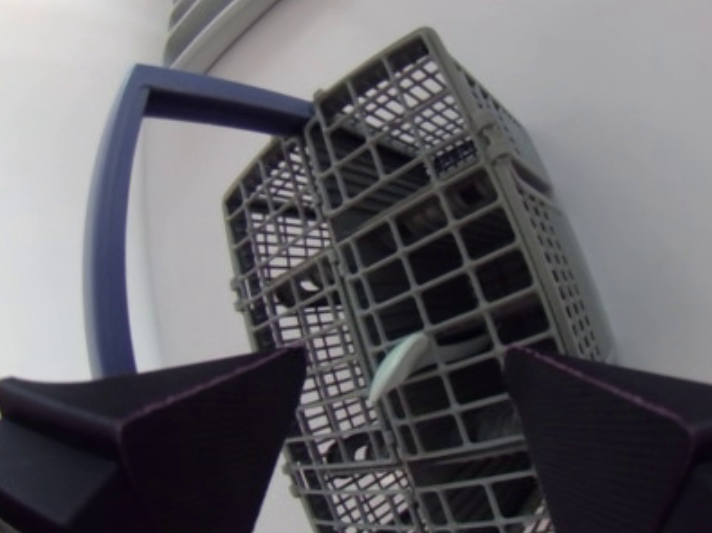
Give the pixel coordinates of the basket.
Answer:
(566, 301)

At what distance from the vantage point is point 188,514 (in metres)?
0.056

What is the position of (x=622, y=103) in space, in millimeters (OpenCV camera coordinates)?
(152, -95, 186)

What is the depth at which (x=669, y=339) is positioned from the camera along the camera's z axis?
171 millimetres

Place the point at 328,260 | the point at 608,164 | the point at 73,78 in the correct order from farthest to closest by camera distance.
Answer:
the point at 73,78 > the point at 608,164 > the point at 328,260

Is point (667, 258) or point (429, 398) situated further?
point (667, 258)

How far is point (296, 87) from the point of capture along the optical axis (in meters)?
0.368

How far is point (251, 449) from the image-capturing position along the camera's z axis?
7.8cm

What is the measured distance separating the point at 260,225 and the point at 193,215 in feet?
1.110

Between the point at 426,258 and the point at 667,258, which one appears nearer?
the point at 426,258

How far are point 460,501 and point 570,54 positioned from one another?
0.252 meters

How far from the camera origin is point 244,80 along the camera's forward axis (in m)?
0.432

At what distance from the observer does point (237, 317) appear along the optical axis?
1.383 ft

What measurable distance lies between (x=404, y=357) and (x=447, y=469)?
51 millimetres

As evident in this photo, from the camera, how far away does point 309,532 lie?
35.7 cm

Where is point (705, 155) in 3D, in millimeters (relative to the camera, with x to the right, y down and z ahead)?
(188, -60, 156)

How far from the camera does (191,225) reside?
19.48 inches

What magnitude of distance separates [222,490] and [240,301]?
0.147 metres
